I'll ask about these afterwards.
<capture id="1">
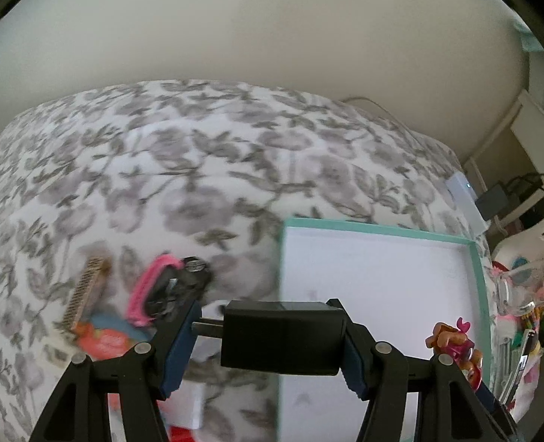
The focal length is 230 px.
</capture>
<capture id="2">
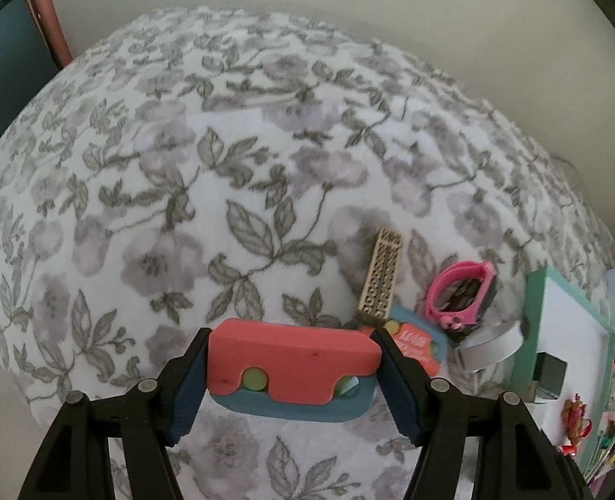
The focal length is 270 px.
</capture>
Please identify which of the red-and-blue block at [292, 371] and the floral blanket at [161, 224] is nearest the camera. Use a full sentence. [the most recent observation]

The red-and-blue block at [292, 371] and the floral blanket at [161, 224] differ in depth, and the closer of them is the red-and-blue block.

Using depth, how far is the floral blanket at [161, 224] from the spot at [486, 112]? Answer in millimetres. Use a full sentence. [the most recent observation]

A straight line from the floral blanket at [161, 224] to the spot at [486, 112] would be 468mm long.

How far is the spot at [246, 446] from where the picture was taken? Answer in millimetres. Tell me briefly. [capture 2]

The depth of the spot at [246, 446] is 150mm.

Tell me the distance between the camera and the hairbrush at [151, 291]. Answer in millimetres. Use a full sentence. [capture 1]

As far as I can tell, the hairbrush at [151, 291] is 144mm from the camera.

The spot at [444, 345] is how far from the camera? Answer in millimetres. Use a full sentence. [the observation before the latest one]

The distance between the lens and the spot at [444, 345] is 121mm.

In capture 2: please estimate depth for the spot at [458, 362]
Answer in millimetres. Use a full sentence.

As far as I can tell, the spot at [458, 362] is 187mm from the camera.

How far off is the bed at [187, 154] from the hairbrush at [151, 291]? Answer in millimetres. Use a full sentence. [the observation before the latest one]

The segment joining the hairbrush at [151, 291] and the bed at [187, 154] has a length of 180mm.

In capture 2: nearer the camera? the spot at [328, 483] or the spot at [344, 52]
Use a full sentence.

Comparing the spot at [328, 483] and the spot at [344, 52], the smaller distance from the camera belongs to the spot at [328, 483].

